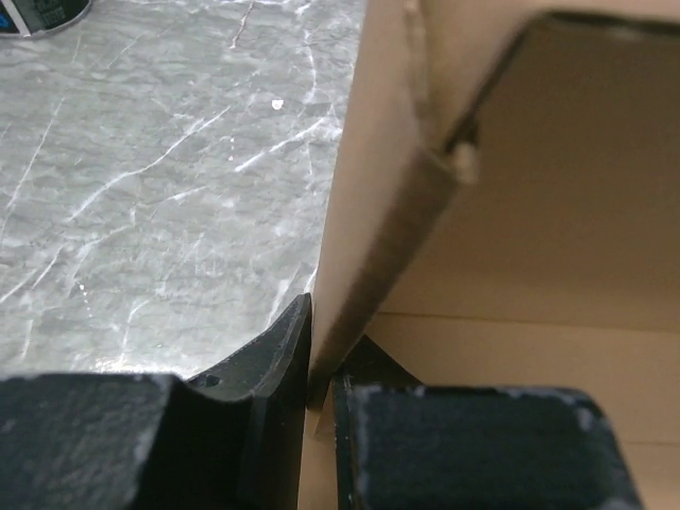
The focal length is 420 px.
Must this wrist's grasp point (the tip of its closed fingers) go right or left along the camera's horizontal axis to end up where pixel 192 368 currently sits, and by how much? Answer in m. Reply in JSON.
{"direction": "left", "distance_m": 0.071}

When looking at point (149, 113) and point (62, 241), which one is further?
point (149, 113)

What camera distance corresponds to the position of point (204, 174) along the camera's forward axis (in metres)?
0.271

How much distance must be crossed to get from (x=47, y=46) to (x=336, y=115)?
0.212 metres

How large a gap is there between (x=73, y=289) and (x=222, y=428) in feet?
0.724

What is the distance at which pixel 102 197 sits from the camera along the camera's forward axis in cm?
25.1

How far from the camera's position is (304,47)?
1.119ft

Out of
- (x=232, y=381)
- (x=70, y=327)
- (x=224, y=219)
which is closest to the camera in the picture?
(x=232, y=381)

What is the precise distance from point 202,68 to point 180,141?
0.237 ft

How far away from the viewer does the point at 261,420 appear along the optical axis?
0.066 m

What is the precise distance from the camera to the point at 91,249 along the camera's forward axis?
0.237 m

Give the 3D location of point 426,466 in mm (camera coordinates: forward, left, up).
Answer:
(30, -6, -15)

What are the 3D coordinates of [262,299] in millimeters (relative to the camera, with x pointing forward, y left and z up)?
(241, 44, -24)

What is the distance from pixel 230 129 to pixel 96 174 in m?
0.091

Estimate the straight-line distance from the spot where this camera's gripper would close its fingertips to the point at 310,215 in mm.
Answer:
130

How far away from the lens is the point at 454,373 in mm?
236

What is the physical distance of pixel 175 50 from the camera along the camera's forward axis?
12.37 inches

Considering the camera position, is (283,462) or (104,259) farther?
(104,259)

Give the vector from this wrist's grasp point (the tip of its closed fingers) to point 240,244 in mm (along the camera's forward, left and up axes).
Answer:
(105, 54, 25)

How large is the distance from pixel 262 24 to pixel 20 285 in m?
0.266

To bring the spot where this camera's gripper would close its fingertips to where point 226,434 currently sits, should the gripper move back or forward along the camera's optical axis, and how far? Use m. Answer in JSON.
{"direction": "back", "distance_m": 0.100}

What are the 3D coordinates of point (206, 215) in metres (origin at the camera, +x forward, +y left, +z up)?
(0.258, 0.082, 0.026)

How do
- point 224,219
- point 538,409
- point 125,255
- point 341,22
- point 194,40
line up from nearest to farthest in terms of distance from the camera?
1. point 538,409
2. point 125,255
3. point 224,219
4. point 194,40
5. point 341,22

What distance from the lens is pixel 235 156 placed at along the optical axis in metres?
0.282

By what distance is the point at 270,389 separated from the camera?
0.243 ft

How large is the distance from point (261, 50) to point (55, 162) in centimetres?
17.3

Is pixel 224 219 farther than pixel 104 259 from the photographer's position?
Yes
